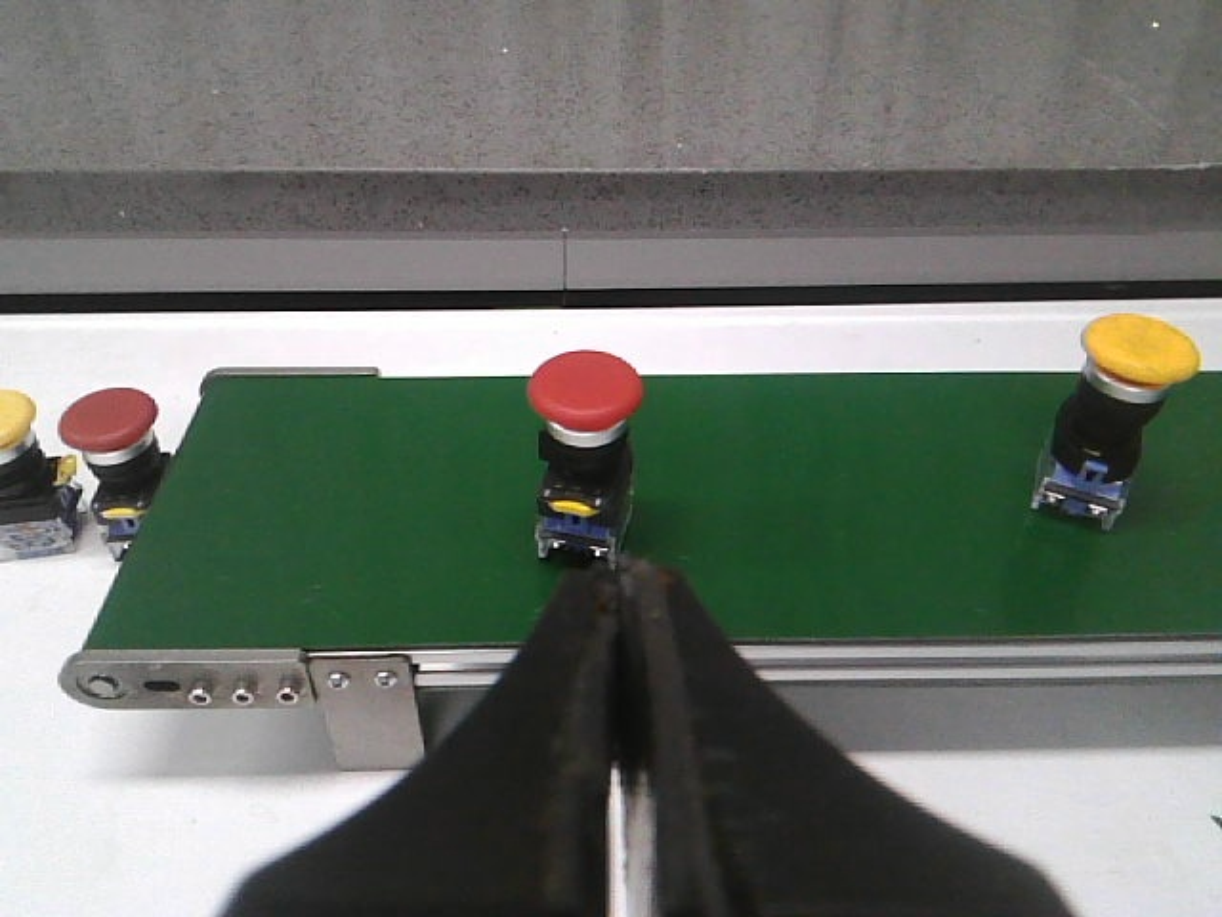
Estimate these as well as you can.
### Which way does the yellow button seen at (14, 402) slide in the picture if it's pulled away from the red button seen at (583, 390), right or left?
Left

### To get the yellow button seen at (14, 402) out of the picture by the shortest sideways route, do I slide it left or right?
Left

